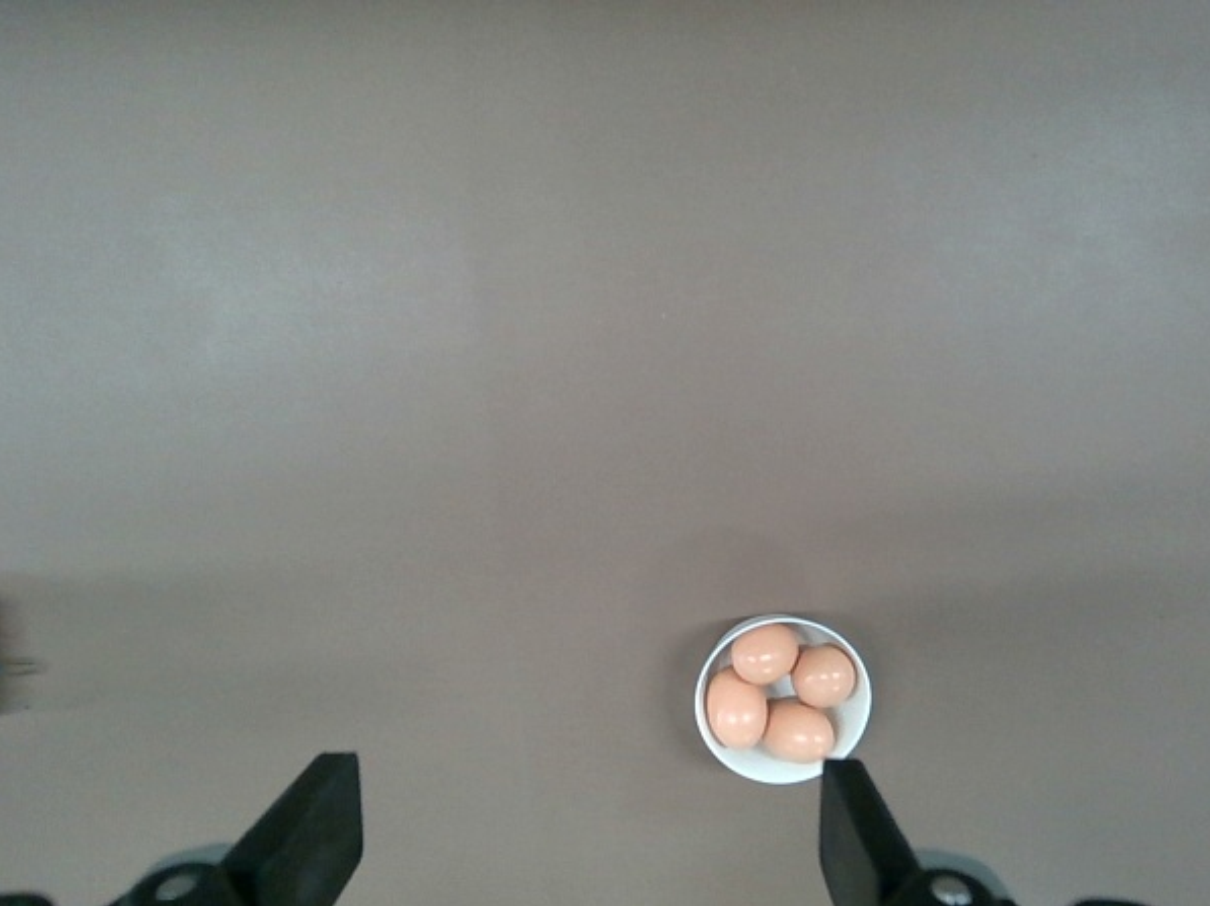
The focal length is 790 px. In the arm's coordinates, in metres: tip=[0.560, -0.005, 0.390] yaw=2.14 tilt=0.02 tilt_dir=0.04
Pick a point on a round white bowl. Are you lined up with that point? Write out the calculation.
Round white bowl: pixel (850, 718)
Going straight down, the gripper lands at: (634, 500)
Gap right in the image ≈ 0.146 m
Gap up in the image ≈ -0.146 m
Image right, in the arm's axes = (cos(yaw), sin(yaw)) = (cos(2.14), sin(2.14)) = (-0.539, 0.842)
Image up, in the arm's axes = (-sin(yaw), cos(yaw)) = (-0.842, -0.539)
Move = gap right * image right + gap up * image up = 0.146 * (-0.539, 0.842) + (-0.146) * (-0.842, -0.539) = (0.044, 0.202) m
New position = tip + move = (0.560, -0.005) + (0.044, 0.202) = (0.604, 0.197) m
Length of the move = sqrt(0.044^2 + 0.202^2) = 0.207 m
Lined up (within 0.02 m)? 0.207 >= 0.02, so no
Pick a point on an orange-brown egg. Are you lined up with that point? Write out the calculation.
Orange-brown egg: pixel (799, 730)
Going straight down, the gripper lands at: (634, 500)
Gap right in the image ≈ 0.109 m
Gap up in the image ≈ -0.148 m
Image right, in the arm's axes = (cos(yaw), sin(yaw)) = (cos(2.14), sin(2.14)) = (-0.539, 0.842)
Image up, in the arm's axes = (-sin(yaw), cos(yaw)) = (-0.842, -0.539)
Move = gap right * image right + gap up * image up = 0.109 * (-0.539, 0.842) + (-0.148) * (-0.842, -0.539) = (0.066, 0.172) m
New position = tip + move = (0.560, -0.005) + (0.066, 0.172) = (0.626, 0.167) m
Length of the move = sqrt(0.066^2 + 0.172^2) = 0.184 m
Lined up (within 0.02 m)? 0.184 >= 0.02, so no
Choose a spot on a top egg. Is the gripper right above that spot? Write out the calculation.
Top egg: pixel (763, 653)
Going straight down, the gripper lands at: (634, 500)
Gap right in the image ≈ 0.084 m
Gap up in the image ≈ -0.094 m
Image right, in the arm's axes = (cos(yaw), sin(yaw)) = (cos(2.14), sin(2.14)) = (-0.539, 0.842)
Image up, in the arm's axes = (-sin(yaw), cos(yaw)) = (-0.842, -0.539)
Move = gap right * image right + gap up * image up = 0.084 * (-0.539, 0.842) + (-0.094) * (-0.842, -0.539) = (0.034, 0.121) m
New position = tip + move = (0.560, -0.005) + (0.034, 0.121) = (0.594, 0.116) m
Length of the move = sqrt(0.034^2 + 0.121^2) = 0.126 m
Lined up (within 0.02 m)? 0.126 >= 0.02, so no
